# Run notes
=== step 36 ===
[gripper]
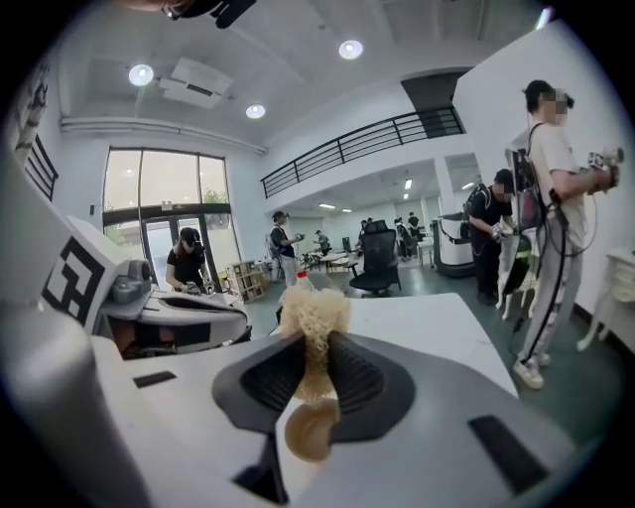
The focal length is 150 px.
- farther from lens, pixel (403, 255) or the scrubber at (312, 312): pixel (403, 255)
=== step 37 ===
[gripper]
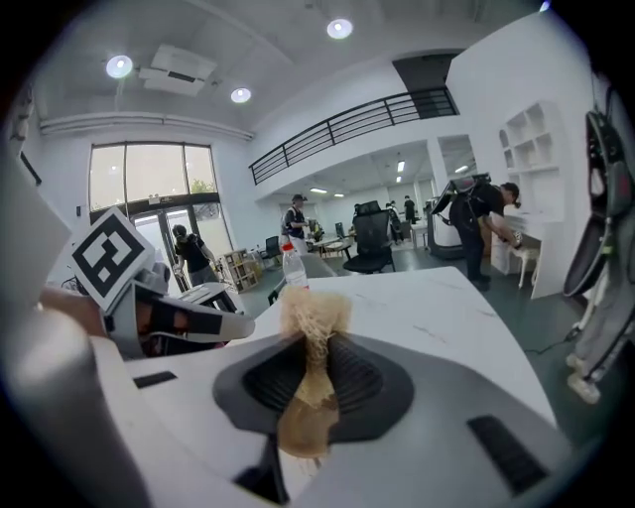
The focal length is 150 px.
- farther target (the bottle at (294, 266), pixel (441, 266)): pixel (441, 266)
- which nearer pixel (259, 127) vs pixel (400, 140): pixel (400, 140)
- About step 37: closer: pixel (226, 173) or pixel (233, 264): pixel (233, 264)
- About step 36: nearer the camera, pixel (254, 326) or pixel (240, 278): pixel (254, 326)
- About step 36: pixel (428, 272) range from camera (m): 2.57
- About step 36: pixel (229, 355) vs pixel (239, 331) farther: pixel (239, 331)
